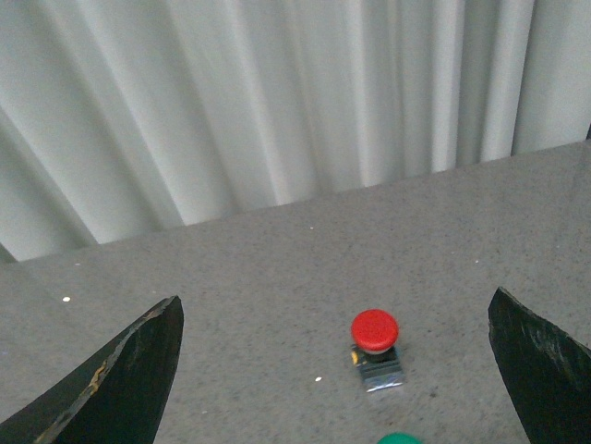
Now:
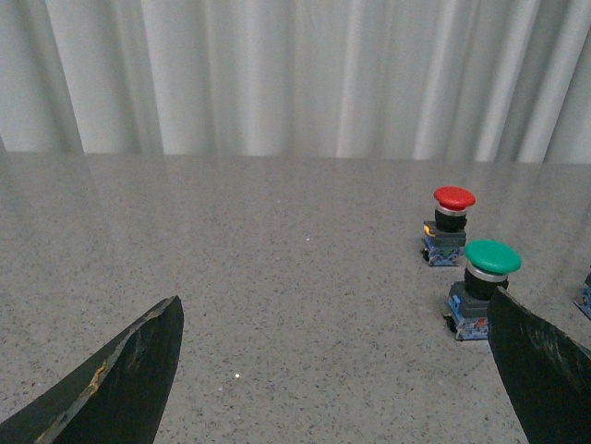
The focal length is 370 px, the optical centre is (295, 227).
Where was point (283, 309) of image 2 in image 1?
out of view
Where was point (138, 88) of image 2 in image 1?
[43, 182]
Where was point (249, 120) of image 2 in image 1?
[170, 192]
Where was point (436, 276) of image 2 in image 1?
[374, 413]
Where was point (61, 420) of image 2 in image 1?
on the gripper
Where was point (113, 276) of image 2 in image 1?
out of view
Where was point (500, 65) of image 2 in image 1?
[435, 67]
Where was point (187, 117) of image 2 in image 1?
[104, 201]
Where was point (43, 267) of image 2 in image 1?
out of view
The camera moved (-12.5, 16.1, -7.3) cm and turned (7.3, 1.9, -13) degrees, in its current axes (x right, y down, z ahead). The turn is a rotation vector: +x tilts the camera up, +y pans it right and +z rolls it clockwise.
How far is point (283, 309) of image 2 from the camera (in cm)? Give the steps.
Match in image 1: out of view, so can't triangulate
Depth by eye ≈ 32.2 cm
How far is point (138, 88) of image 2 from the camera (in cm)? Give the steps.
Match in image 1: (43, 182)
Lens distortion: small
Corrected for the turn = (43, 182) rotated by (-7.3, -1.9, 13) degrees = (41, 171)
Disparity in x = 41 - 138 = -97 px
Pixels from centre = 41 - 295 = -254 px
Depth = (focal length × move right - pixels from centre × move ahead) / disparity = (370 × (-12.5) - (-254) × (-7.3)) / (-97) = (-4625 - 1854.2) / (-97) = -6479.2 / (-97) = 66.8 cm
